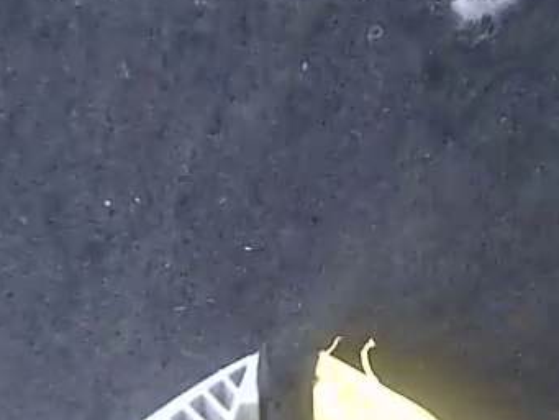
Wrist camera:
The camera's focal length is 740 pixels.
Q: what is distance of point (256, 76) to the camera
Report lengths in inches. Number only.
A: 5.5
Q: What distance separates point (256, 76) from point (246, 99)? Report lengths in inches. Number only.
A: 0.2
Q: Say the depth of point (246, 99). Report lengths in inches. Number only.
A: 5.5
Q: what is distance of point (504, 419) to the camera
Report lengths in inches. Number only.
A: 5.0
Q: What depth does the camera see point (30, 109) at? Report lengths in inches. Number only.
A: 5.8
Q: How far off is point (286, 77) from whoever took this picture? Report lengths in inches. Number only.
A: 5.5
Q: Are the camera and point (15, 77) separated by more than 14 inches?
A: no
